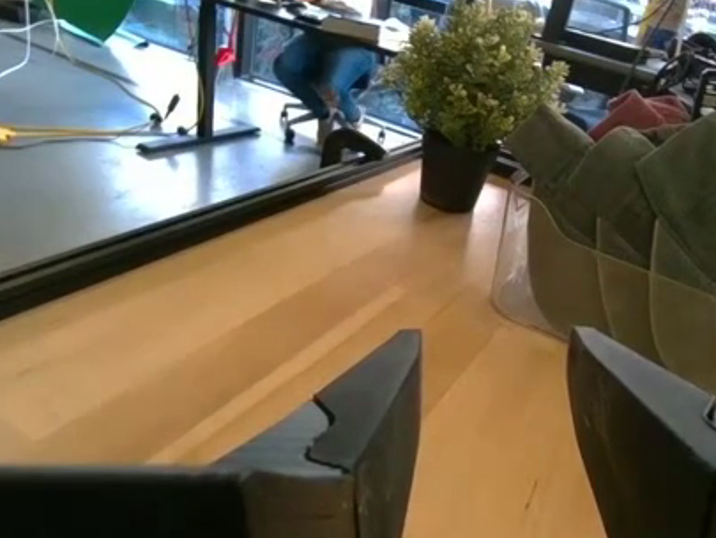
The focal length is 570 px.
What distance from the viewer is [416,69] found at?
565mm

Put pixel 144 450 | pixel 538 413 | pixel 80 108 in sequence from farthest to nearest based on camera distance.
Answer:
pixel 80 108 > pixel 538 413 > pixel 144 450

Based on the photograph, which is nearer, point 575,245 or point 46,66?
point 575,245

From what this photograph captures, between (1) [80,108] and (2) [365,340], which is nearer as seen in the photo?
(2) [365,340]

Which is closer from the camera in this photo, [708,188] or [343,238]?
[708,188]

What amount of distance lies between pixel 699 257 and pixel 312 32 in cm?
232.0

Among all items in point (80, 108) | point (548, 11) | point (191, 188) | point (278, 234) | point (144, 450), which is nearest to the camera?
point (144, 450)

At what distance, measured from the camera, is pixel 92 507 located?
39 millimetres

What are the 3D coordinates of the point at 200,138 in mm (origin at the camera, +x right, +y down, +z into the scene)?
(-935, -791, 3636)

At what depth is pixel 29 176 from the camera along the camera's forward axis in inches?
110.86

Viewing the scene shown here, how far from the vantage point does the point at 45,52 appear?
15.333ft

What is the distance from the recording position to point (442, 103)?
21.68 inches

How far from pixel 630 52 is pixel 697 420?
133.3cm

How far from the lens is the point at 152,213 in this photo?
2688mm

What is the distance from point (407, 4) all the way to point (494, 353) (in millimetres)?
4133

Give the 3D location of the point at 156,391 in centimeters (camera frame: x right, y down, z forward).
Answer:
(-11.0, 6.8, 34.0)

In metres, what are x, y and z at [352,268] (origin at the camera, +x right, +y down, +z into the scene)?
(-0.003, -0.001, 0.498)

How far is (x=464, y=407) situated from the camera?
0.359 m

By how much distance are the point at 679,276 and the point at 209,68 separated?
138.50 inches

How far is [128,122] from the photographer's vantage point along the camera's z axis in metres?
3.646

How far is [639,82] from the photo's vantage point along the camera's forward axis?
108.5 centimetres

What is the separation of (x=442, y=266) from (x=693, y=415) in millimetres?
464

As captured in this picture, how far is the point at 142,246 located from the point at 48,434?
0.177 m
